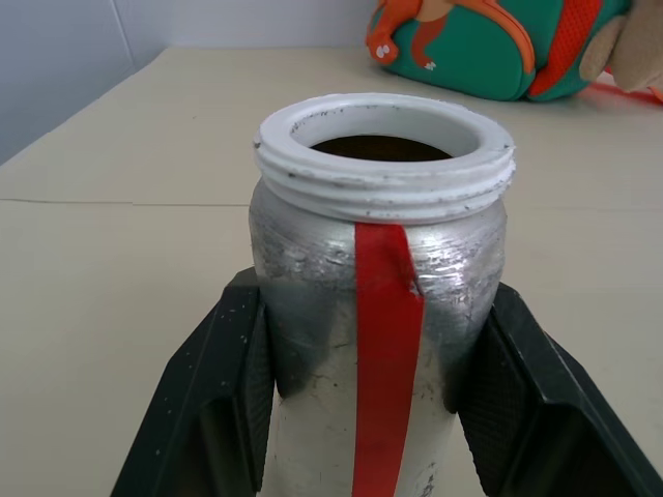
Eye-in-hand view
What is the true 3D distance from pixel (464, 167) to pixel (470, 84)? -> Approximately 0.41 m.
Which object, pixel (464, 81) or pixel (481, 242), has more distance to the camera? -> Pixel (464, 81).
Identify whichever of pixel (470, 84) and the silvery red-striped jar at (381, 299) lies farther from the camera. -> Pixel (470, 84).
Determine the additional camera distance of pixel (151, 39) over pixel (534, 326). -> Approximately 0.53 m.
